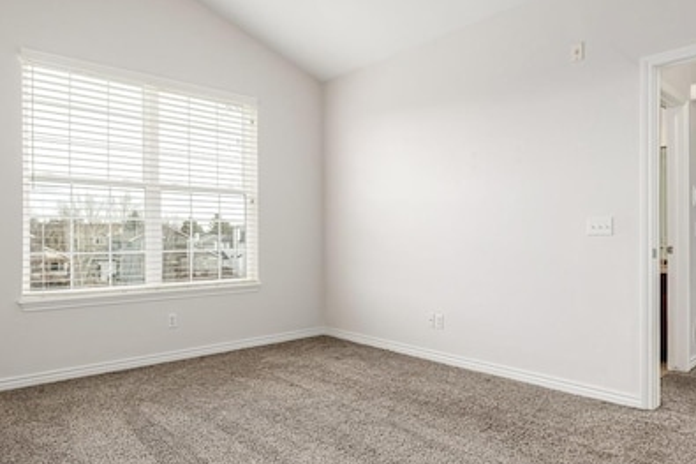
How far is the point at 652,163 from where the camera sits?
282cm

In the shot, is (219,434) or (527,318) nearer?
(219,434)

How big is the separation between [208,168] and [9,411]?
7.94ft

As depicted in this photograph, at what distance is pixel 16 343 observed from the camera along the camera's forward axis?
3880 mm

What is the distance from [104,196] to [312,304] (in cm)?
221

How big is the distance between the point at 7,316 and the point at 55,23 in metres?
2.16

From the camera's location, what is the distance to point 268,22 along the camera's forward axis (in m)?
4.73

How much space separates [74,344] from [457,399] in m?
2.93

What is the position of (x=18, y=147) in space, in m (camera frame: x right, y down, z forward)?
(-2.31, -0.59, 3.91)

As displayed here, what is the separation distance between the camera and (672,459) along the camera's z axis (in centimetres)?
215

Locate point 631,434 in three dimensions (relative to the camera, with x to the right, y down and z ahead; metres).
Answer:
(1.50, 1.07, 2.45)

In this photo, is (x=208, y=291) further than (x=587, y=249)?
Yes

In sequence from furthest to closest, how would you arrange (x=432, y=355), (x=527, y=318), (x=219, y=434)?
1. (x=432, y=355)
2. (x=527, y=318)
3. (x=219, y=434)

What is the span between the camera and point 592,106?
3.12 metres

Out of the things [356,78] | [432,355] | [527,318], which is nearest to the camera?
[527,318]

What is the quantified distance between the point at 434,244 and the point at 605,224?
60.6 inches

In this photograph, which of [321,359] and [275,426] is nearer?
[275,426]

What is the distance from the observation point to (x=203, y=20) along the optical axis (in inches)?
188

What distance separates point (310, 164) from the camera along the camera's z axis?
547cm

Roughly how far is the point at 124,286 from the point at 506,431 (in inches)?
129

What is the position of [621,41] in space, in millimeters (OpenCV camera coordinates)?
(1711, -1187, 2979)

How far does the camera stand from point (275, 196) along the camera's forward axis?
5.19 meters

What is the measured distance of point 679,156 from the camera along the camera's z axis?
3749 millimetres
